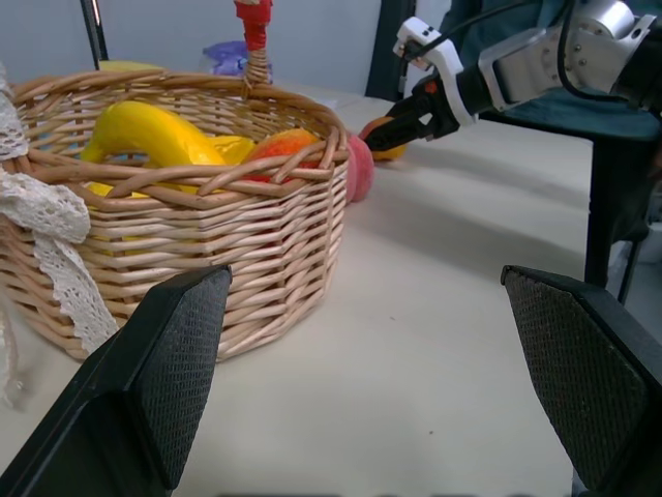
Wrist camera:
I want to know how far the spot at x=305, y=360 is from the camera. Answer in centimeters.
The camera is 21.3 centimeters from the spot at x=305, y=360.
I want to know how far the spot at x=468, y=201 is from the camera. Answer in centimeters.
The camera is 40.6 centimeters from the spot at x=468, y=201.
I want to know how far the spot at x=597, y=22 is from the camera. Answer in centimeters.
The camera is 29.7 centimeters from the spot at x=597, y=22.
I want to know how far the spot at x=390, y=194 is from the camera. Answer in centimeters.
The camera is 40.5 centimeters from the spot at x=390, y=194.
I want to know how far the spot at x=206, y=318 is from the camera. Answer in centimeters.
The camera is 8.6 centimeters from the spot at x=206, y=318.
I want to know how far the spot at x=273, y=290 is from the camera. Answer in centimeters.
The camera is 20.3 centimeters from the spot at x=273, y=290.
